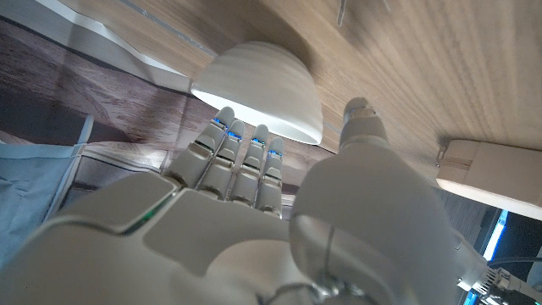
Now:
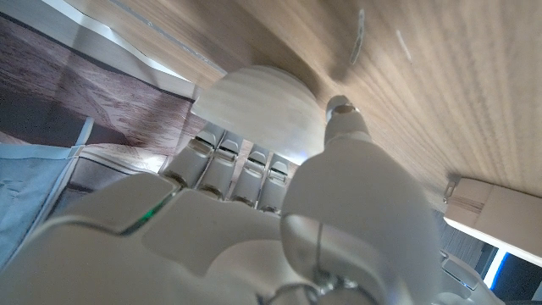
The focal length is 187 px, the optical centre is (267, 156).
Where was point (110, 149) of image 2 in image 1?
[111, 147]
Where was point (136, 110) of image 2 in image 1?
[134, 107]
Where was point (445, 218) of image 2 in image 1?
[438, 179]
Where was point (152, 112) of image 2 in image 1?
[149, 108]
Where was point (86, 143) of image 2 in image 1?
[88, 141]
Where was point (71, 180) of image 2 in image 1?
[76, 179]
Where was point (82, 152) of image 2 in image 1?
[84, 151]
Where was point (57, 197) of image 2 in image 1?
[63, 196]
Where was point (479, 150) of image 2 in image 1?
[462, 103]
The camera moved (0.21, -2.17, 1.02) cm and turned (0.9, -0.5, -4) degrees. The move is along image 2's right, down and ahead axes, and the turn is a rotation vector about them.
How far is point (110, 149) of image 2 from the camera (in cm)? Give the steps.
In image 1: (111, 147)
Lens distortion: small
Corrected for the turn = (111, 147) rotated by (-0.9, 0.5, 4) degrees = (115, 139)
Parallax in y = 139 - 149 = -10 px
Pixels from centre = 139 - 156 = -17 px
Depth = (focal length * move down - pixels from centre * move ahead) / parallax = (187 * (-2.17) - (-17) * 1.02) / (-10) = (-405.79 - (-17.34)) / (-10) = -388.45 / (-10) = 38.8 cm
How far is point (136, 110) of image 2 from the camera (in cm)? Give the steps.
In image 1: (134, 107)
Lens distortion: small
Corrected for the turn = (134, 107) rotated by (-0.9, 0.5, 4) degrees = (141, 101)
Parallax in y = 101 - 110 = -9 px, too small to triangulate
Depth ~ 42.0 cm
